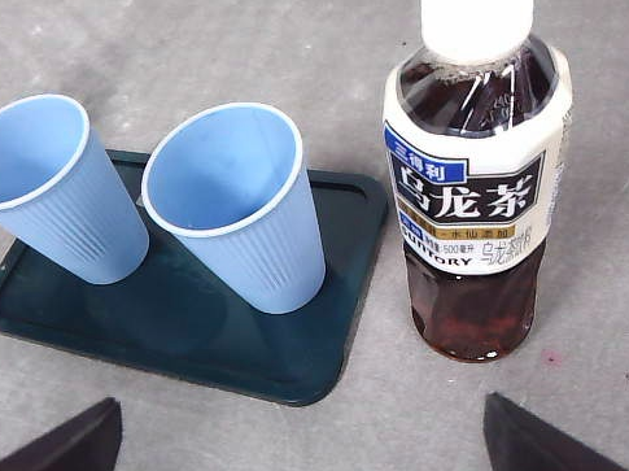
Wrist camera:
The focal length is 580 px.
Between the bottle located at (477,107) and the blue cup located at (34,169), which sits closer to the robot's fingertips? The bottle.
Is your hand currently to the left of the white cap located at (477,7)? Yes.
Look at the blue cup. Is the white cap located at (477,7) closer to the camera than that, or farther? Closer.
As seen in the frame, should the white cap located at (477,7) be carried up or down to reach the bottle? Down.
